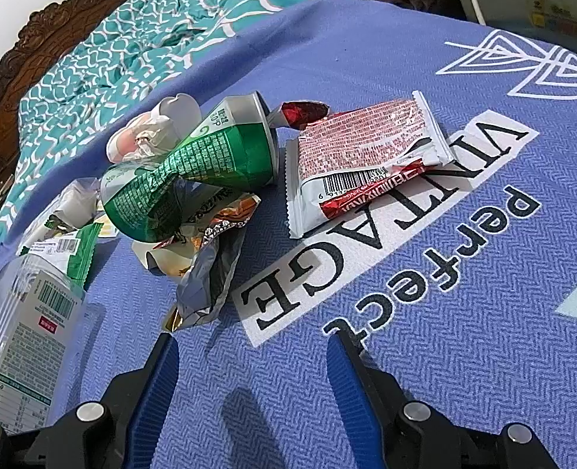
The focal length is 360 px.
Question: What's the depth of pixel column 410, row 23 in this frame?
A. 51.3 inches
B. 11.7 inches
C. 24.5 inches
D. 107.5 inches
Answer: B

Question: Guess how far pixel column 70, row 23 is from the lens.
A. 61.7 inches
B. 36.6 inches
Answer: A

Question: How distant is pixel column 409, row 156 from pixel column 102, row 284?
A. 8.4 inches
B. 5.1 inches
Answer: A

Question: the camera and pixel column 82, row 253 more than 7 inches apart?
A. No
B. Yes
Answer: B

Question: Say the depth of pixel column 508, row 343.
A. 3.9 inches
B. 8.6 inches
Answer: A

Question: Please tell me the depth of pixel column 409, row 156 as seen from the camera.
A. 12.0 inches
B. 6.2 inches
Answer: B

